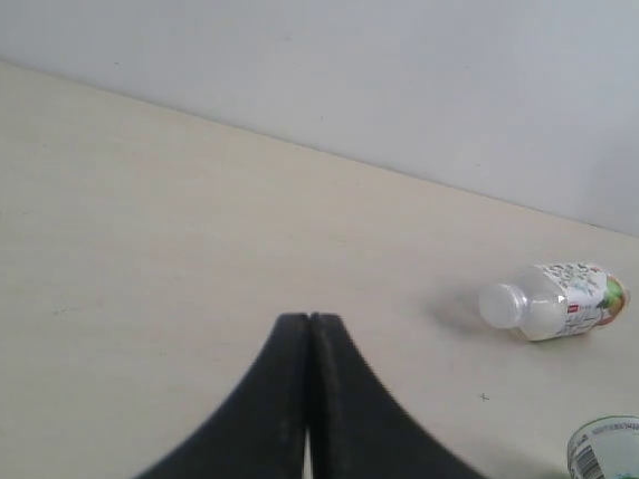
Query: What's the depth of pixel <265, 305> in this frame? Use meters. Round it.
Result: 0.43 meters, roughly.
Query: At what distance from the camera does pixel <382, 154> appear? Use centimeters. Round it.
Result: Its depth is about 74 centimeters.
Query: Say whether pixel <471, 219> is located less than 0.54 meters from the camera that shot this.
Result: no
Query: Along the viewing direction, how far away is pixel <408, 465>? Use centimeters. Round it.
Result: 7 centimeters or so.
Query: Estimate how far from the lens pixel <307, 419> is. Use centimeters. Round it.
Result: Maybe 10 centimeters.
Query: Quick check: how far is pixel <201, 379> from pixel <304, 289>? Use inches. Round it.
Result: Estimated: 5 inches.
